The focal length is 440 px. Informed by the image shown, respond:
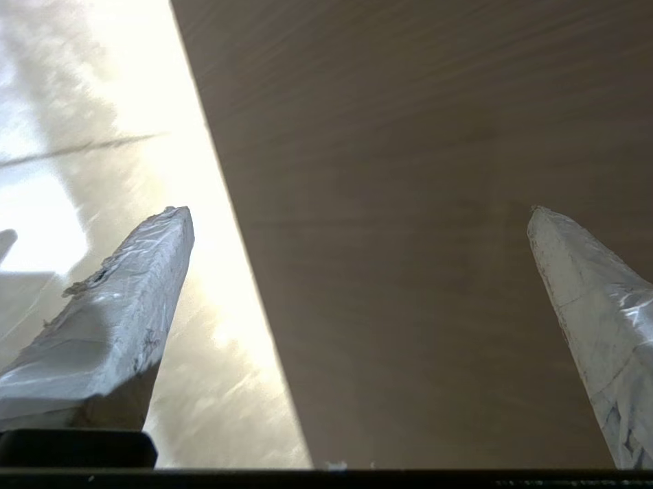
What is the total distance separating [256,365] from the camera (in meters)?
0.495

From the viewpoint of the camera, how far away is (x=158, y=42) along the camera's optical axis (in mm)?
440

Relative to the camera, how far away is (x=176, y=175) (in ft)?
1.474

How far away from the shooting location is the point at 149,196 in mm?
435

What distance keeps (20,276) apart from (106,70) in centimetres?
20.0

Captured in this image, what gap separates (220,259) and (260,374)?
0.137 metres

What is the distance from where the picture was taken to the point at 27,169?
380 millimetres

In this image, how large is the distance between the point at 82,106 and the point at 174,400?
29.2cm

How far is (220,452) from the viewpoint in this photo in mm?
479

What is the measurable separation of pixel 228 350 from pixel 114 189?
19.9cm

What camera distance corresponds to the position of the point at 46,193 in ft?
1.270

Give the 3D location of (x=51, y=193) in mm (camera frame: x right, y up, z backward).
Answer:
(-240, 44, -390)

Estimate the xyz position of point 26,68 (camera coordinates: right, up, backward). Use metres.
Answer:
(-0.255, 0.150, -0.380)

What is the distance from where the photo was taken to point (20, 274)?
14.84 inches

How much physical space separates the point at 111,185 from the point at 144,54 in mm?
132

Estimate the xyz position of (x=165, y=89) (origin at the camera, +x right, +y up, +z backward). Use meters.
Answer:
(-0.159, 0.154, -0.444)

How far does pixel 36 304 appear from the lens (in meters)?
0.383

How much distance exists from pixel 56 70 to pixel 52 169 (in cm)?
8.8
